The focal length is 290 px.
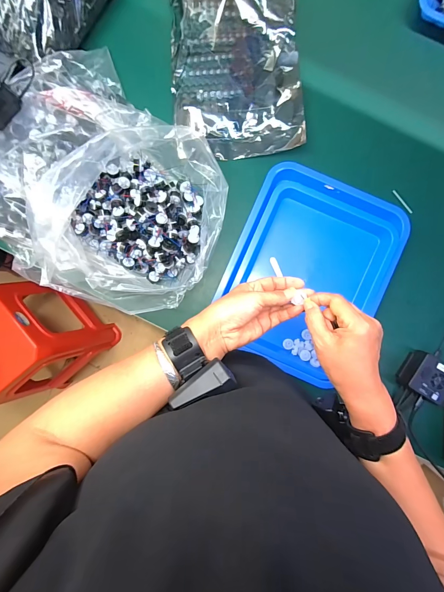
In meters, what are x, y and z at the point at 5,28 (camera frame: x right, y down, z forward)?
(-0.404, -0.501, 0.535)

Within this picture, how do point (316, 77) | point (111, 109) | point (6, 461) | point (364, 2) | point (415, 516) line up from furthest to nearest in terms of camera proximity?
point (316, 77) → point (364, 2) → point (111, 109) → point (415, 516) → point (6, 461)

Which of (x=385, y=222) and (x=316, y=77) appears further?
(x=316, y=77)

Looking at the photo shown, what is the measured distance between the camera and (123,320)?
1.387 meters

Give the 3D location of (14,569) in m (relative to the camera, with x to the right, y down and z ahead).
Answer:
(-0.110, 0.144, 0.151)

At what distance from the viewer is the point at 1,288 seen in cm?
93.4

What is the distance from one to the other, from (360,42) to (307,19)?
0.452 ft

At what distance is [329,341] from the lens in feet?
1.061

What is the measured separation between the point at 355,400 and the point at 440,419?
1.457 ft

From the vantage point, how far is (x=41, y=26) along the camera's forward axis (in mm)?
532

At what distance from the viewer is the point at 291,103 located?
1.866ft

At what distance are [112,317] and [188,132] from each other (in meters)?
1.018

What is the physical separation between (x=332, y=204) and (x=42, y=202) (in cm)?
51.9

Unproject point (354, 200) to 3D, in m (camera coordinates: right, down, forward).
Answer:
(0.265, -0.192, 0.573)

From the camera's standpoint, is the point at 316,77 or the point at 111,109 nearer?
the point at 111,109

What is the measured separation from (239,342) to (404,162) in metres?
0.625

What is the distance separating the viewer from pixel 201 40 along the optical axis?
55.8 cm

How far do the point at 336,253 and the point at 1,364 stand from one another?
1.018 metres

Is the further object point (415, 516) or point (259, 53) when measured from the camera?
point (259, 53)

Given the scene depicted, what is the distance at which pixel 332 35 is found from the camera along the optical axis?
673 millimetres

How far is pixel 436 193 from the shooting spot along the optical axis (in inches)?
25.52

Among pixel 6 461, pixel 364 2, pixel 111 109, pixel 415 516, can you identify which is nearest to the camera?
pixel 6 461

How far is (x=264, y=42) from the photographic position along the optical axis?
55.4cm
